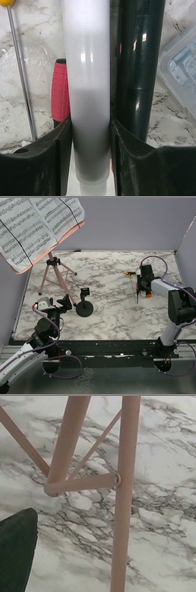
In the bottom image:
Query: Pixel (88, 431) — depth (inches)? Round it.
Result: 21 in
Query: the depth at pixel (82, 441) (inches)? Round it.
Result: 20 in
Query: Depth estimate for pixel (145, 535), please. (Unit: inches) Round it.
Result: 17 in
